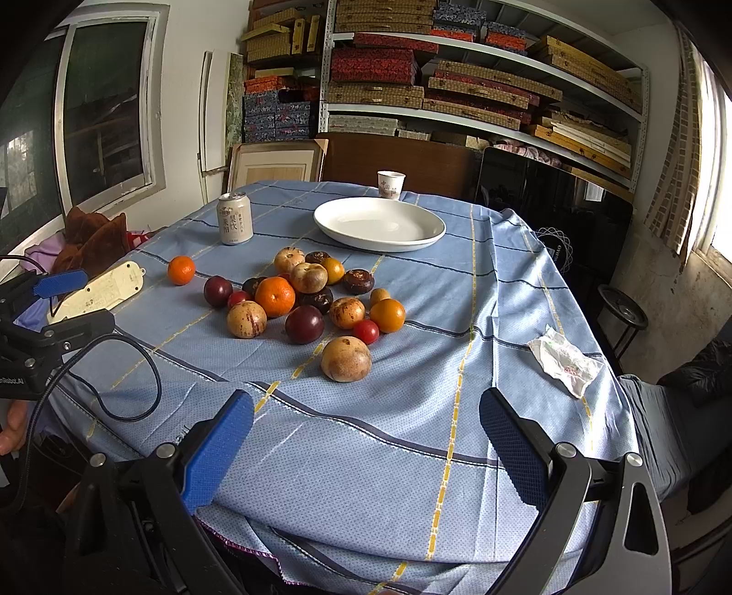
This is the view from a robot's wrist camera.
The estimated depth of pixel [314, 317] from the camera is 28.4 centimeters.
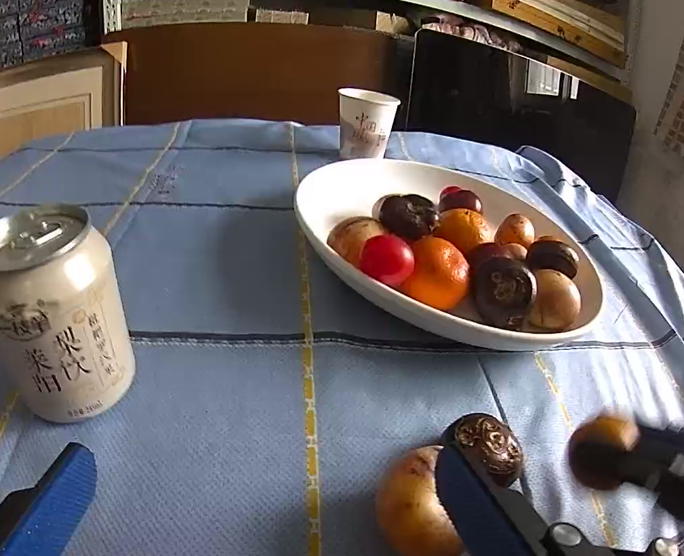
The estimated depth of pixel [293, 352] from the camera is 22.5 centimeters.
